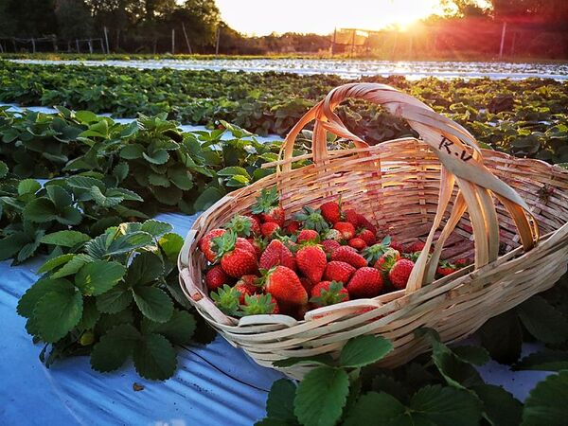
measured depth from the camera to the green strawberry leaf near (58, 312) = 75.3 cm
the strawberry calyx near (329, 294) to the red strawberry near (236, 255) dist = 12.2 cm
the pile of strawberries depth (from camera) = 78.0 cm
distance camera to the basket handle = 65.1 cm
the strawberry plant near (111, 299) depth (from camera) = 78.3 cm
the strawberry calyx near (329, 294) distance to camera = 71.9 cm
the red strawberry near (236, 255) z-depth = 79.2 cm
